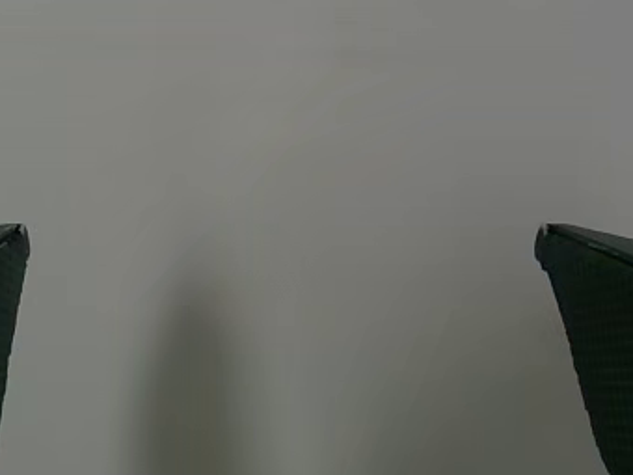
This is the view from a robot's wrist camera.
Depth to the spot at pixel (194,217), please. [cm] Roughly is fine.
17 cm.
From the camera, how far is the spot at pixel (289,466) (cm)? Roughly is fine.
15 cm.
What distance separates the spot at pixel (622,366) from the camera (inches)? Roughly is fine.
4 in.
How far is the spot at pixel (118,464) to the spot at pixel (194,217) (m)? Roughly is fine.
0.06 m.
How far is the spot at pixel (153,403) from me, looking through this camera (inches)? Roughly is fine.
6 in.
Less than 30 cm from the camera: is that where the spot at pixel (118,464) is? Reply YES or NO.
YES.
